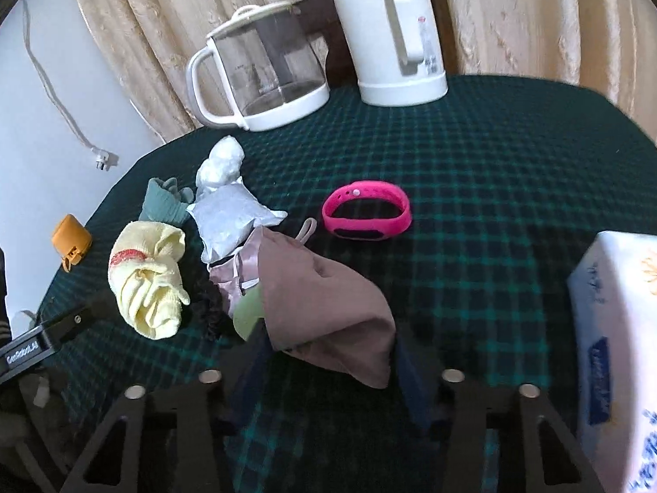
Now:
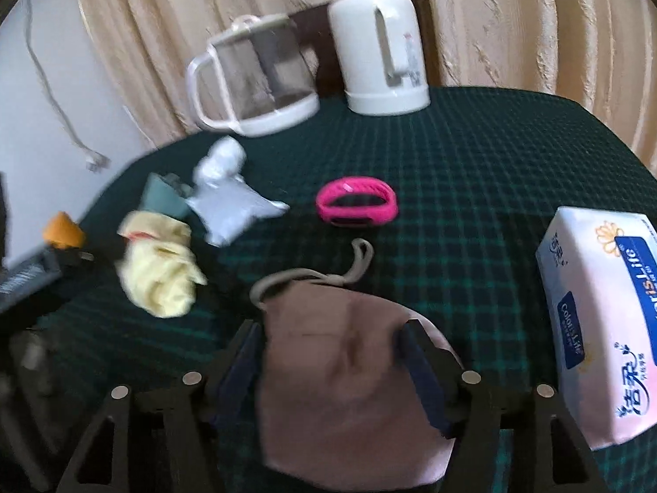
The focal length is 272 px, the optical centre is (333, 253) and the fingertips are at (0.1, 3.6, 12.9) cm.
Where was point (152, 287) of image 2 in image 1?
[140, 310]
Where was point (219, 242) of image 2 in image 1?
[211, 255]
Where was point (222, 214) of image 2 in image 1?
[218, 222]
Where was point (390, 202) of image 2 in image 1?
[403, 211]
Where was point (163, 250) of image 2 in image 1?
[149, 271]
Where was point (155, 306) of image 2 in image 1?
[146, 328]
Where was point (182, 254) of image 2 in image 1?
[170, 274]
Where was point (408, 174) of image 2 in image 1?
[425, 175]
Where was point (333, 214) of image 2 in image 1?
[339, 227]
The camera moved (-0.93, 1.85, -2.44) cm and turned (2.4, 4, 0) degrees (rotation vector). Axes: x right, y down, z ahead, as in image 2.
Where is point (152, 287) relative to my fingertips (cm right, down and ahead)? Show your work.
Same point in image 1: (140, 310)
Lens distortion: too large to triangulate
Estimated depth ≈ 15.4 cm
Right of the camera ≈ -12.3 cm
Down from the camera ≈ 2.3 cm
Offset = (right, down, depth) − fingertips = (-12.3, 2.3, 15.4) − (0.1, 3.6, 12.9) = (-12.4, -1.3, 2.5) cm
Would closing now pinch that exact spot? no
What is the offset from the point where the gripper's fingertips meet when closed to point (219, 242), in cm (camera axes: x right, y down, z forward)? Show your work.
Same point in image 1: (211, 255)
Lens distortion: small
Without the rotation = (211, 255) rotated by (-2.4, -4, 0) degrees = (187, 267)
Disparity in x = 187 − 219 = -32 px
Pixels from centre = 187 − 333 = -146 px
Depth = (focal length × move right − pixels from centre × move ahead) ÷ disparity = (272 × (-0.93) − (-146) × (-2.44)) ÷ (-32) = (-252.96 − 356.24) ÷ (-32) = -609.2 ÷ (-32) = 19.0 cm
Right of the camera ≈ -8.5 cm
Down from the camera ≈ -0.9 cm
Offset = (right, down, depth) − fingertips = (-8.5, -0.9, 19.0) − (0.1, 3.6, 12.9) = (-8.6, -4.5, 6.1) cm
Would closing now pinch that exact spot? no
